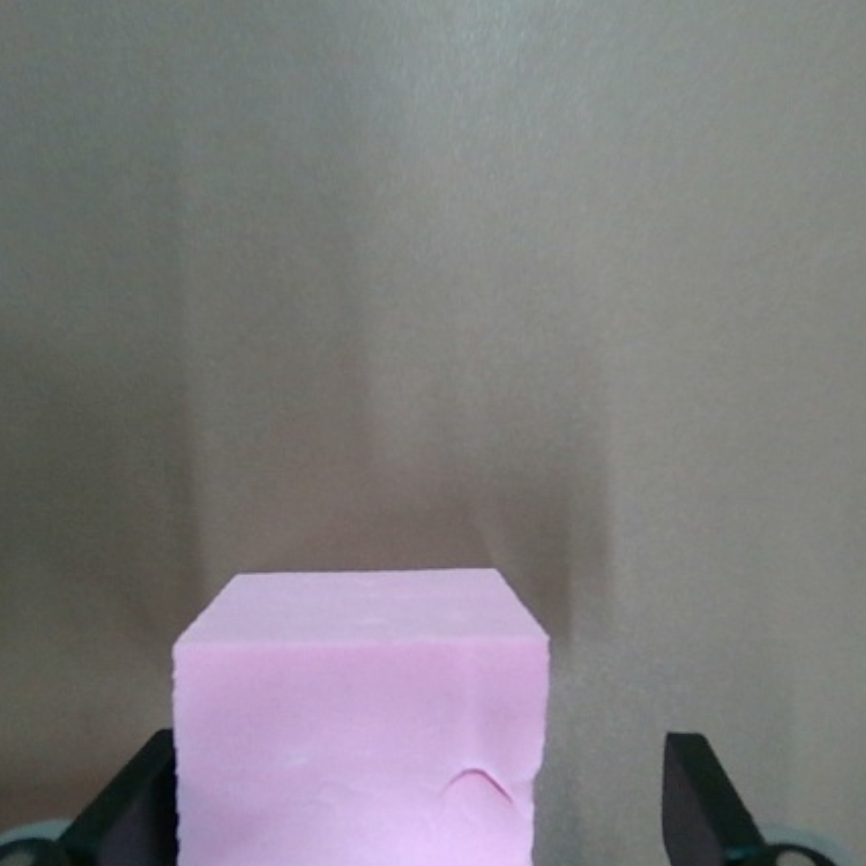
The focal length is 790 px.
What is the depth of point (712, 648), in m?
0.199
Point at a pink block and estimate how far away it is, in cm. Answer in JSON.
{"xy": [363, 710], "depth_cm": 11.9}
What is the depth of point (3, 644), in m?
0.177
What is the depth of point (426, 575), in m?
0.181
